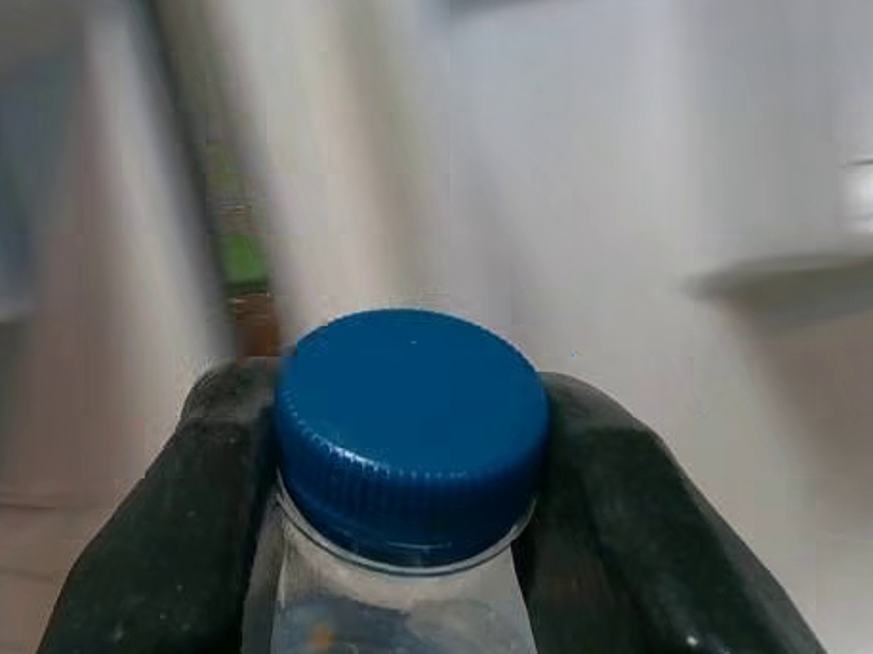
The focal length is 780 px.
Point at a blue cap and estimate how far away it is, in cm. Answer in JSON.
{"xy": [410, 416], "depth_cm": 7.6}
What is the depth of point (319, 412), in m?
0.07
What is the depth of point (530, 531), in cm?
8.2
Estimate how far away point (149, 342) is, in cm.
37.5
